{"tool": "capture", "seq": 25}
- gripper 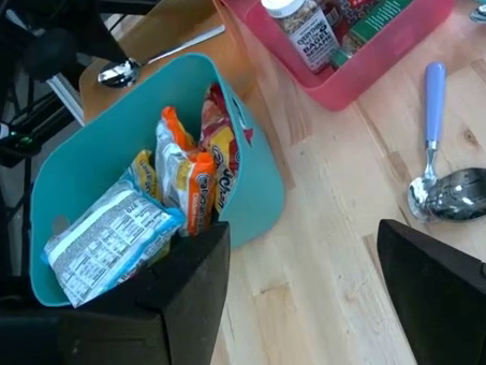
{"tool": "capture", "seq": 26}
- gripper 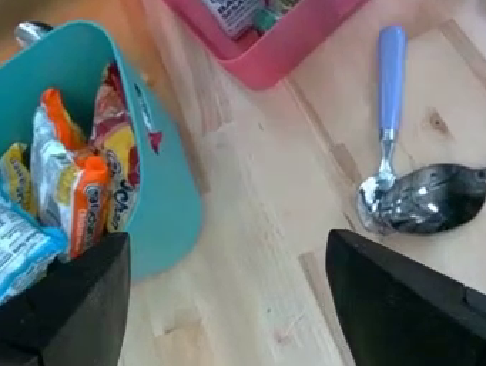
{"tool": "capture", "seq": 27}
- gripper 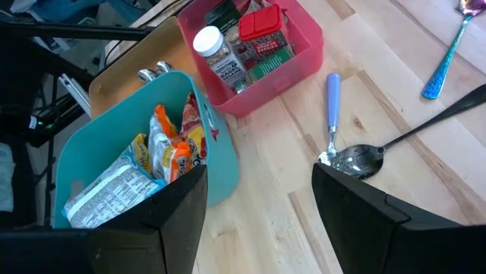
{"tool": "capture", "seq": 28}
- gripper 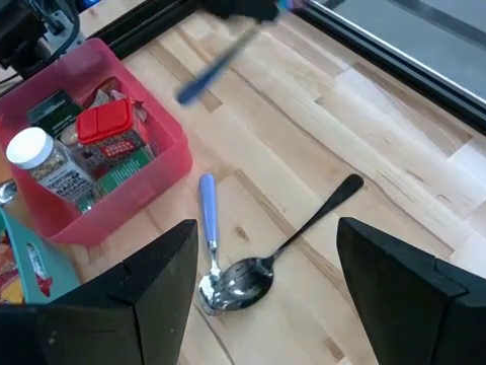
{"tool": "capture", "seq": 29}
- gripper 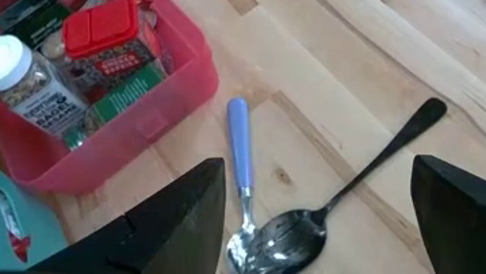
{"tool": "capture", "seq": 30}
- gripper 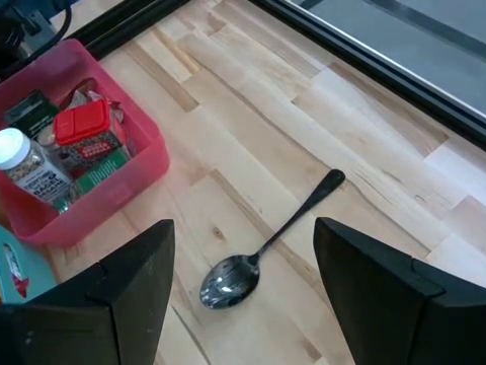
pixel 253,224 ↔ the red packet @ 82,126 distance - 0.219 m.
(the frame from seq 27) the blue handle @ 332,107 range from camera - 0.351 m.
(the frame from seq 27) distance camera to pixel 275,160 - 0.371 m.
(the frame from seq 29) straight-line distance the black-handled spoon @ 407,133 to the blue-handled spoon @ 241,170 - 0.141 m.
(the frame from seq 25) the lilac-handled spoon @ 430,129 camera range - 0.312 m.
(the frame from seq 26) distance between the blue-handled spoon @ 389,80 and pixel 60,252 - 0.282 m.
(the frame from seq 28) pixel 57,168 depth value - 0.362 m.
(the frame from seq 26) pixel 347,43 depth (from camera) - 0.382 m.
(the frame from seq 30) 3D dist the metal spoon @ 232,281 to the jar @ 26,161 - 0.249 m.
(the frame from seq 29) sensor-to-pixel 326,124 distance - 0.379 m.
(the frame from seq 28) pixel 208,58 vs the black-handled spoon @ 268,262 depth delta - 0.162 m.
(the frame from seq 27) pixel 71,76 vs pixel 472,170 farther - Pixel 71,76.
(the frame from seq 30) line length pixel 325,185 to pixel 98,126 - 0.261 m.
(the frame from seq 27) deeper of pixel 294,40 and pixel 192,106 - Pixel 294,40.
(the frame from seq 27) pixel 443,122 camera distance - 0.292 m.
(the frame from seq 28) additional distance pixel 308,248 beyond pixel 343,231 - 0.236 m.
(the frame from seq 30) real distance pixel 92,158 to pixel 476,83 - 1.640 m.
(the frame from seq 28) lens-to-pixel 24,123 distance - 0.481 m.
